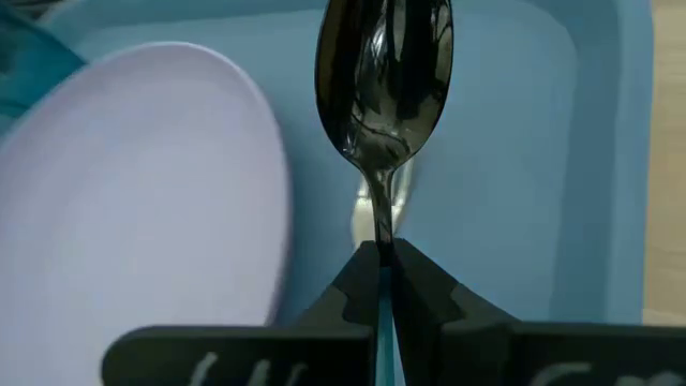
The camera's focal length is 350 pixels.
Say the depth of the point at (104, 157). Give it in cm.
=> 24 centimetres
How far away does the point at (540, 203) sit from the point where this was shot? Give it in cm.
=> 14 centimetres
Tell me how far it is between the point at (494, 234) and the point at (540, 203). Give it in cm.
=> 2 centimetres
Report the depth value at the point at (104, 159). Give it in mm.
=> 235 millimetres
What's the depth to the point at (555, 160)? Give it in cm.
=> 14 centimetres
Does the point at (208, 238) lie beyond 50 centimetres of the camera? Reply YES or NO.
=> NO
